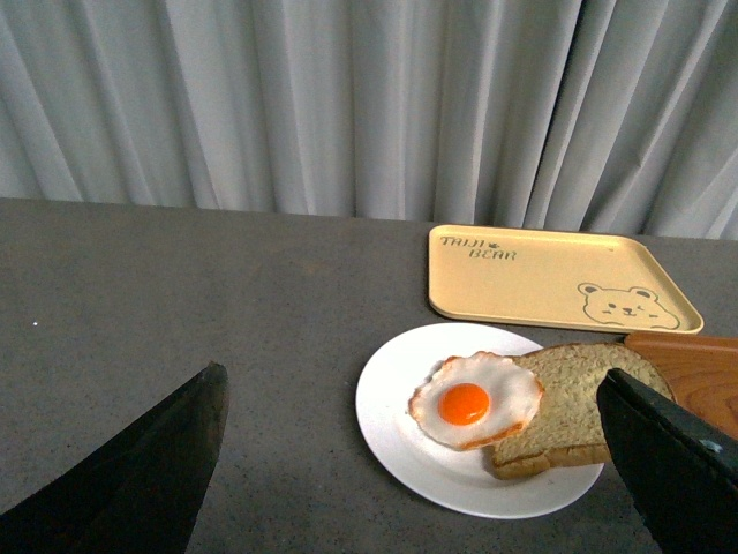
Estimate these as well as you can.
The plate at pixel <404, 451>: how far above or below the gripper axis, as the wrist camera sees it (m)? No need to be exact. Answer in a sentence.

Aligning the fingers with the plate at pixel <404, 451>, as seen in the wrist camera, takes a vertical move of 0.22 m down.

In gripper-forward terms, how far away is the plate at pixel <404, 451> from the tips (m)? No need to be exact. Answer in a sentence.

Along where the gripper points, the separation between its tips and the plate at pixel <404, 451> is 0.16 m.

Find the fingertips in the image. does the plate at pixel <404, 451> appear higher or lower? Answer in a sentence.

In the image, the plate at pixel <404, 451> appears lower than the fingertips.

